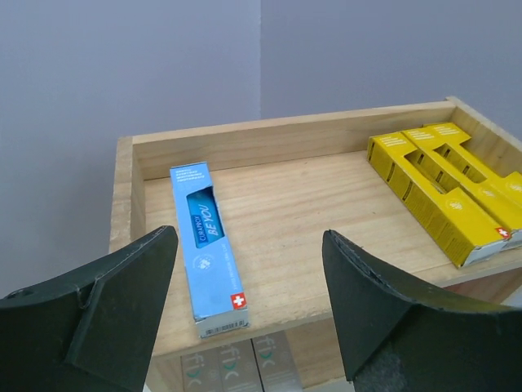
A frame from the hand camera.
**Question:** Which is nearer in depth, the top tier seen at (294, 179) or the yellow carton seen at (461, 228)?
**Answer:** The yellow carton

